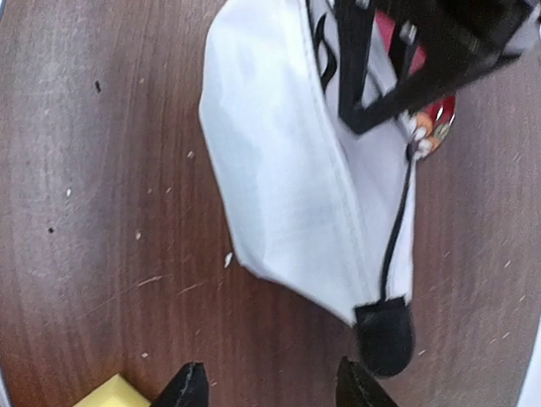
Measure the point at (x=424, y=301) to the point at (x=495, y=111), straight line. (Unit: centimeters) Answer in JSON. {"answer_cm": 24.2}
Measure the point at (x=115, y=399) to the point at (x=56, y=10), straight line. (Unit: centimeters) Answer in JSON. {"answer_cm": 27.3}
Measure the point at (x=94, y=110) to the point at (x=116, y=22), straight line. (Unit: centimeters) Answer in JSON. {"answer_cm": 6.6}
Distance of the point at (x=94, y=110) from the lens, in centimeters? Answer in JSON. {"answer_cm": 19.6}
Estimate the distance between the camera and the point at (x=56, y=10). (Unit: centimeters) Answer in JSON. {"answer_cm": 17.9}
